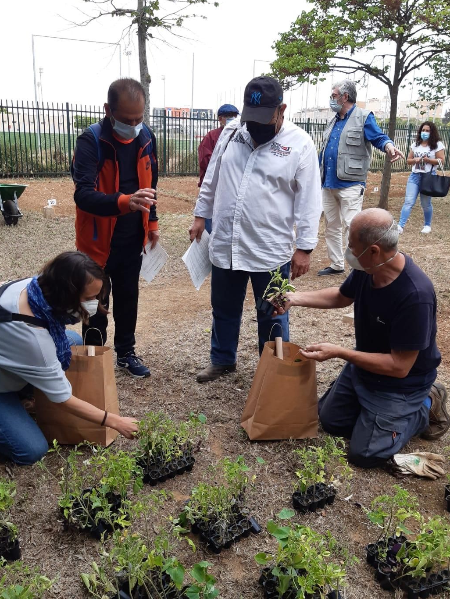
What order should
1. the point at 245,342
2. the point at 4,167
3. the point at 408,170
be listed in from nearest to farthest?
the point at 245,342
the point at 4,167
the point at 408,170

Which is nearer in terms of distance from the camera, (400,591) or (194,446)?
(400,591)

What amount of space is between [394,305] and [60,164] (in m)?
13.7

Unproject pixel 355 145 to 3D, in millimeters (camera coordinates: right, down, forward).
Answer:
(1443, -1695, 5826)

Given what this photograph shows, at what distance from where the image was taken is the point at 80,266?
7.18ft

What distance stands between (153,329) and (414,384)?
2476mm

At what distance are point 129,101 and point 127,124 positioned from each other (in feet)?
0.49

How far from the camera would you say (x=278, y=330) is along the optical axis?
10.5 ft

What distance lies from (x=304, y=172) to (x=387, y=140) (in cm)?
313

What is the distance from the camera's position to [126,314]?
3470 mm

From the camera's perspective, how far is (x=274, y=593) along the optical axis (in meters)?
1.84

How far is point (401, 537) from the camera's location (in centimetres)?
209

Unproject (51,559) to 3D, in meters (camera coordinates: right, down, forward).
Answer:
(-0.69, 1.03, 2.02)

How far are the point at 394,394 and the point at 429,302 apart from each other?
55 centimetres

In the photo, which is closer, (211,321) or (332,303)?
(332,303)

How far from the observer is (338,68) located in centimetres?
1033

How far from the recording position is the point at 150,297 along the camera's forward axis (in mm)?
5546

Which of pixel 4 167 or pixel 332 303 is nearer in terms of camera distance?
pixel 332 303

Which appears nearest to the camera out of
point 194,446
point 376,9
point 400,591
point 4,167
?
point 400,591

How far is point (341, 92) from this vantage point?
18.8ft

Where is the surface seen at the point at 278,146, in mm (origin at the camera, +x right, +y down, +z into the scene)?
(305, -878, 3018)

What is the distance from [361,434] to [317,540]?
0.99m

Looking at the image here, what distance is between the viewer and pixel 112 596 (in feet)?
5.91
